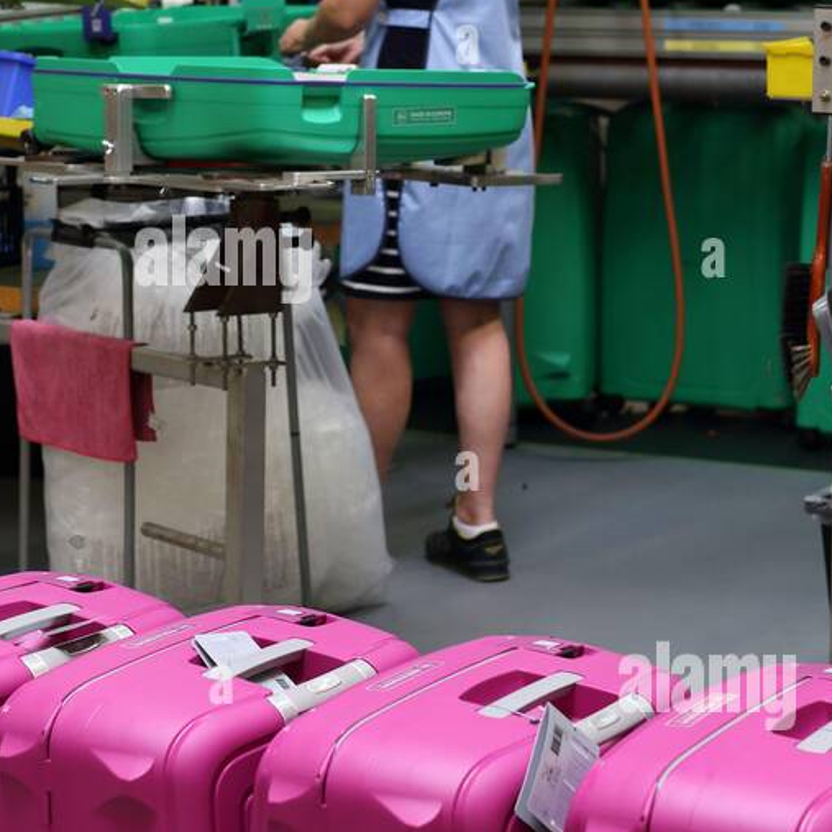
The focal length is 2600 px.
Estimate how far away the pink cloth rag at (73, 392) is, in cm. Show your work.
Opposite edges: (81, 331), (81, 457)
True span ≈ 21.4 cm
Span in the image = 457 - 331 = 126 px
Depth = focal length × true span / span in the image = 2600 × 21.4 / 126 = 441.6 cm
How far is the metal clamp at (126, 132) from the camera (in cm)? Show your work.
Opposite edges: (125, 83), (125, 181)
True span ≈ 15.4 cm
Span in the image = 181 - 83 = 98 px
Depth = focal length × true span / span in the image = 2600 × 15.4 / 98 = 408.6 cm
